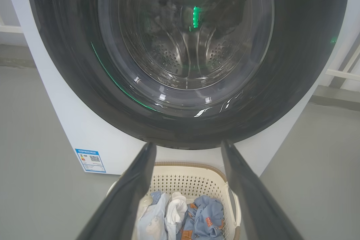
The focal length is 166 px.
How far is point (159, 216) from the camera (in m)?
0.377
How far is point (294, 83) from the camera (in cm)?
27.9
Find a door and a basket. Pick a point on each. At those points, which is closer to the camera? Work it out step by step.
Door: at (297, 66), depth ≈ 26.6 cm
Basket: at (186, 166), depth ≈ 46.1 cm
Comparison: 26.6 < 46.1
Closer to the camera: door
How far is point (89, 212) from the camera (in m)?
0.432
